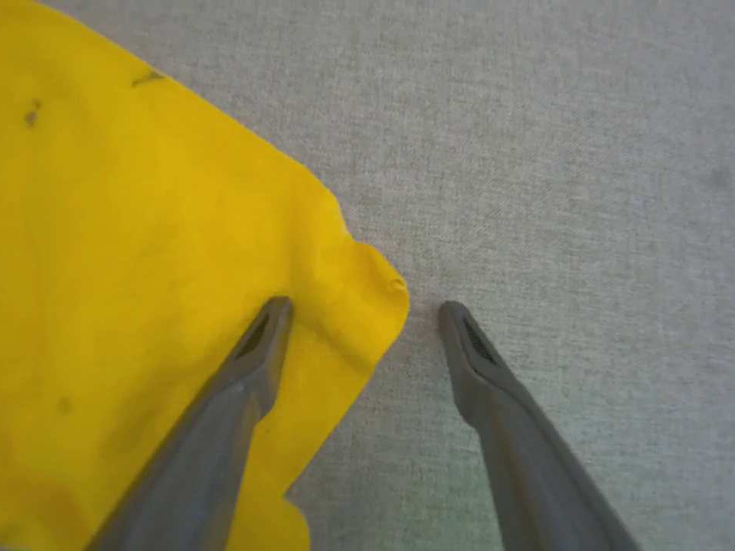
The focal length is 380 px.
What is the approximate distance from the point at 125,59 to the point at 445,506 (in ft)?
0.490

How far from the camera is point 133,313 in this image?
9.4cm

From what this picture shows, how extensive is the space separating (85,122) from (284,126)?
5.3 cm

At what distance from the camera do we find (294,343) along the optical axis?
10.0cm

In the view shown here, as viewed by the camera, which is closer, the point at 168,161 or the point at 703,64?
the point at 168,161

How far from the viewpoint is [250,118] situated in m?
0.105

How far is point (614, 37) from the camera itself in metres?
0.126

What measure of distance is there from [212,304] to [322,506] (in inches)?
2.31

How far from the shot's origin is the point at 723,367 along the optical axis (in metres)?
0.112

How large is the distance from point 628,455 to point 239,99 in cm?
14.8

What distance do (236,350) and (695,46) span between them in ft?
0.586

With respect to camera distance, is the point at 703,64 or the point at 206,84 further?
the point at 703,64

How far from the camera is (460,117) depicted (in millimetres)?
114

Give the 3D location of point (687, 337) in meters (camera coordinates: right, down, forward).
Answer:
(0.093, 0.018, 0.112)

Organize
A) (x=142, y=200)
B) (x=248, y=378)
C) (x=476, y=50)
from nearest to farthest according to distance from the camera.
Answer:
(x=248, y=378), (x=142, y=200), (x=476, y=50)

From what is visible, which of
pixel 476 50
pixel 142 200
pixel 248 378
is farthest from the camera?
pixel 476 50

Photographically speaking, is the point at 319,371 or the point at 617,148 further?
the point at 617,148

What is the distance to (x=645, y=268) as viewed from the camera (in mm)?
114

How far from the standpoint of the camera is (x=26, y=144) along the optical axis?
0.094 m

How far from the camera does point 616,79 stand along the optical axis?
12.3 centimetres

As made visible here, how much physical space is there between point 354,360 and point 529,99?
0.314 ft

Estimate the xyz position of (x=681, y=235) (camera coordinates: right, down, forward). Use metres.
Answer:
(0.096, -0.012, 0.117)

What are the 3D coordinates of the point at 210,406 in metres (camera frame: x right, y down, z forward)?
(-0.029, 0.024, 0.068)
